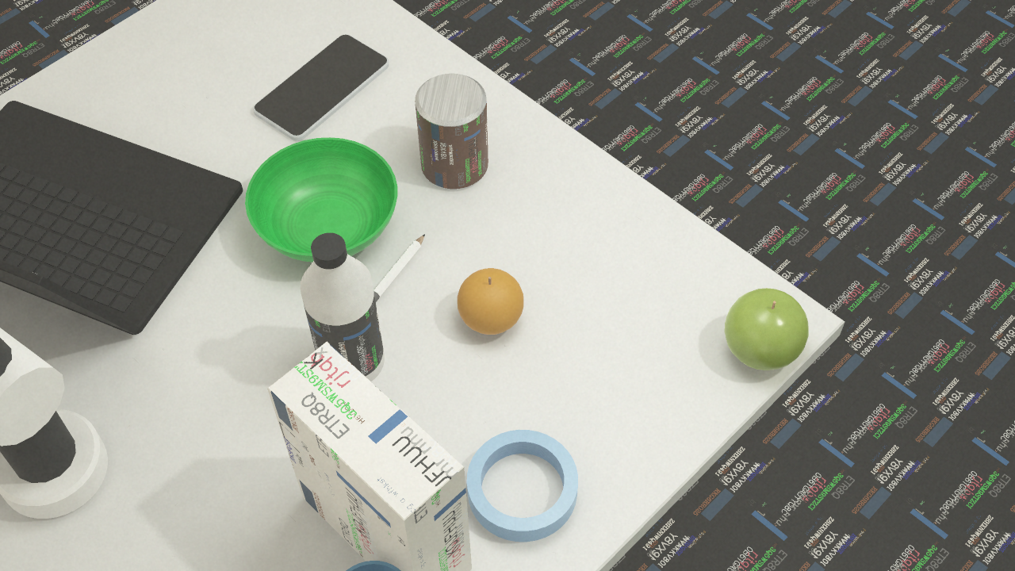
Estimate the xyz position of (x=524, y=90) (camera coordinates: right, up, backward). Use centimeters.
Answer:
(3.5, 39.8, -254.1)

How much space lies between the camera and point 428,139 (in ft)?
4.255

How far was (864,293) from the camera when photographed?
7.381ft

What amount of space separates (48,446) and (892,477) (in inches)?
55.68

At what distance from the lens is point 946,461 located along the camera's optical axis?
2.056 m

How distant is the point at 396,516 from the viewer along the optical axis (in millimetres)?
927

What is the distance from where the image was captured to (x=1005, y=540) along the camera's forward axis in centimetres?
197.7

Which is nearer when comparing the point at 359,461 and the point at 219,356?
the point at 359,461

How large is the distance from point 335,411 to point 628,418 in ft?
1.106

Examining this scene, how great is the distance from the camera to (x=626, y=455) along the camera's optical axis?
1172 millimetres

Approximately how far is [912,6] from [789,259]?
75.5 cm

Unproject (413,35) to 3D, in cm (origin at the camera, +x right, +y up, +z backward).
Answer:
(-11.3, 30.0, -149.3)

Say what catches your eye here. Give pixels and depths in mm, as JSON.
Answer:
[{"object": "bottle", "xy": [342, 305], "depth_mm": 1105}, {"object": "phone", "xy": [320, 87], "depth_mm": 1434}]

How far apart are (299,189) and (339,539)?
1.327ft

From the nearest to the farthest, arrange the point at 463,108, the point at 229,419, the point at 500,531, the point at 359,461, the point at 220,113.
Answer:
the point at 359,461 < the point at 500,531 < the point at 229,419 < the point at 463,108 < the point at 220,113

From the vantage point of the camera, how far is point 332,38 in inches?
58.69

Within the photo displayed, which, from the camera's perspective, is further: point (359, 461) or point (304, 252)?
point (304, 252)

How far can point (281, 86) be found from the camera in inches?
56.48
